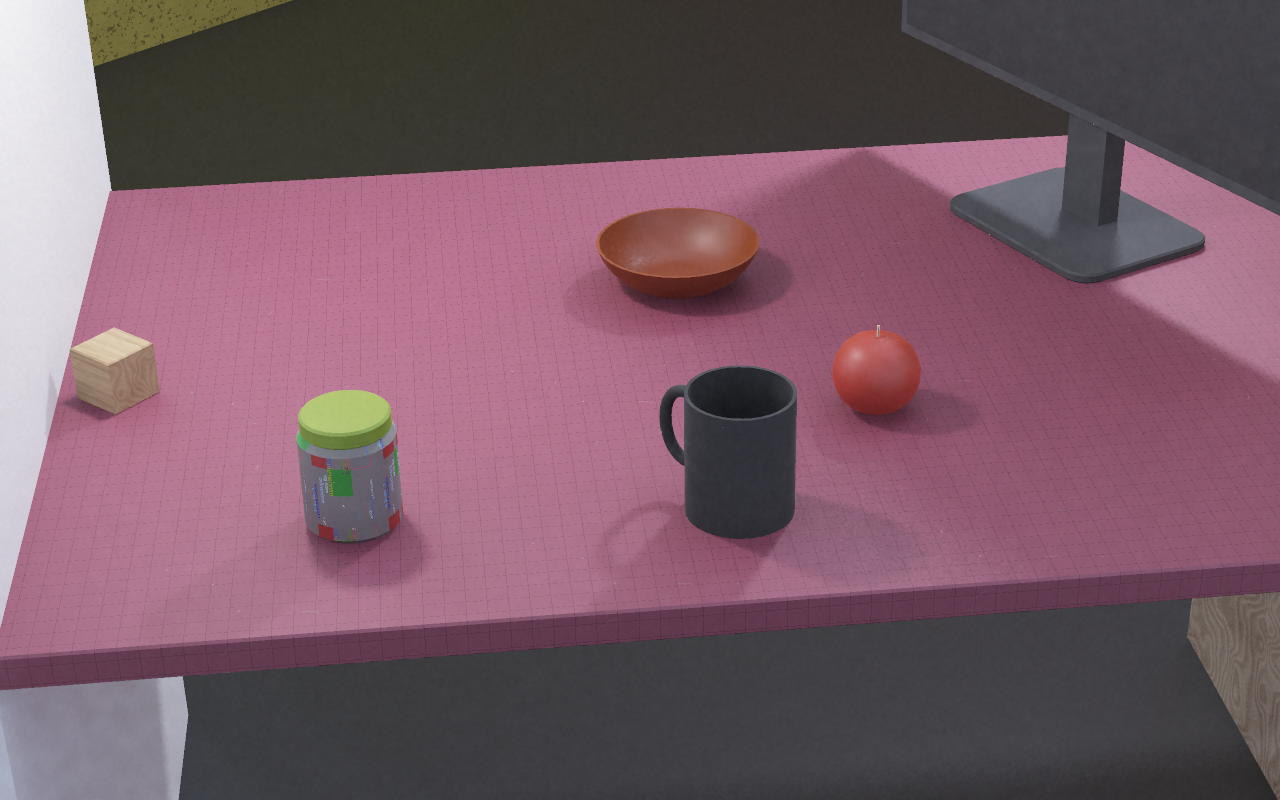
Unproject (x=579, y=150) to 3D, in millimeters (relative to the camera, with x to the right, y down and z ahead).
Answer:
(-115, -473, 4174)

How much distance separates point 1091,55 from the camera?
2.10m

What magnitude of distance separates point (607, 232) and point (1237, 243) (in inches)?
24.39

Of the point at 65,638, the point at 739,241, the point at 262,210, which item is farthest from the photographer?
the point at 262,210

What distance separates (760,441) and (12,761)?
0.61 meters

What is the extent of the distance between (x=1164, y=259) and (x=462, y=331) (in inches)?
26.78

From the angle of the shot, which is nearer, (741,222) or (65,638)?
(65,638)

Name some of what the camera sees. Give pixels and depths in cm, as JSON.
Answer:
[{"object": "jar", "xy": [349, 466], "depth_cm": 167.8}, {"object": "cube", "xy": [114, 370], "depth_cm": 188.5}]

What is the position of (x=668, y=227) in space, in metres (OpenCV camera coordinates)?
(0.028, -0.169, 2.155)

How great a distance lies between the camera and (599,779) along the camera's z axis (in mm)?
2553

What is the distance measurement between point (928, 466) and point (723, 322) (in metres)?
0.31

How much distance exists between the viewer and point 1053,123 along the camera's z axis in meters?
4.25

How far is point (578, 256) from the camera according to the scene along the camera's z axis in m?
2.16

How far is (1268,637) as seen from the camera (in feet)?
8.19

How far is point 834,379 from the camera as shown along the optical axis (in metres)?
1.87

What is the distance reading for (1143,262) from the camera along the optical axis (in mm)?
2112

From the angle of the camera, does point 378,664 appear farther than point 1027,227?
Yes

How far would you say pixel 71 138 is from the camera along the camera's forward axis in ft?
6.88
